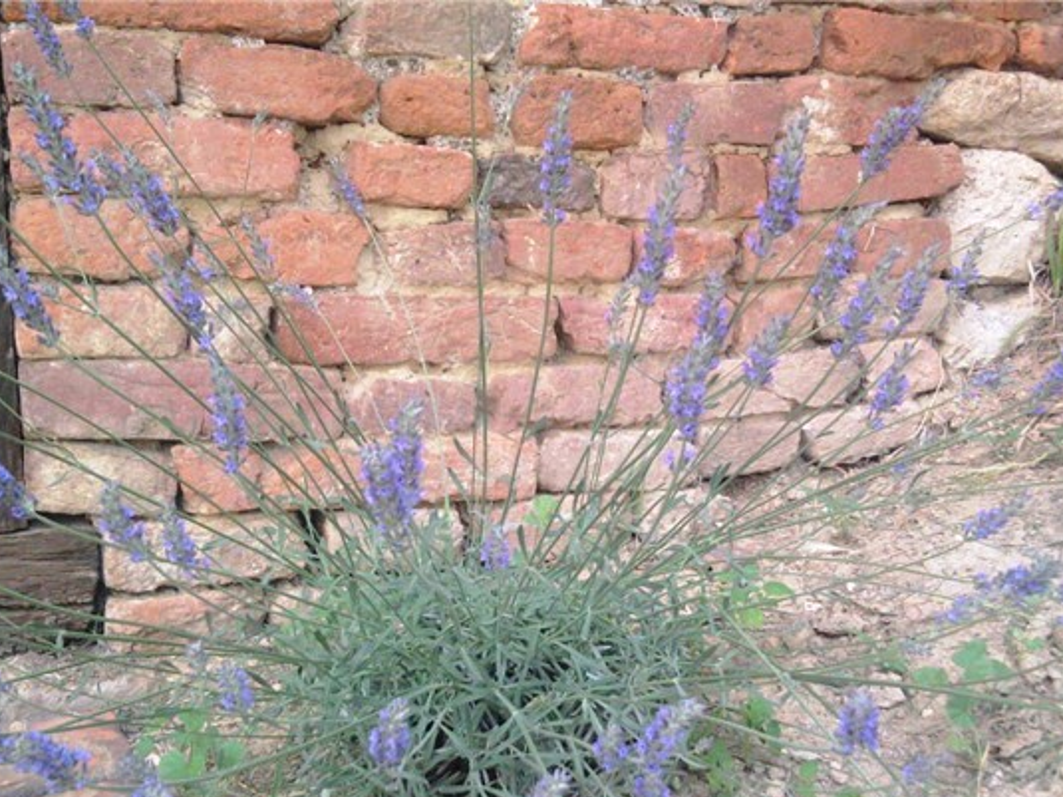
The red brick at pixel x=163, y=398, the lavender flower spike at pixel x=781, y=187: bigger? The red brick
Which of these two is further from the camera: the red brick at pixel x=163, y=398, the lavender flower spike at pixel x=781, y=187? The red brick
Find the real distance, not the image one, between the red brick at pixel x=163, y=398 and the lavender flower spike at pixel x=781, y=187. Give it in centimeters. Roughly 54.4 cm
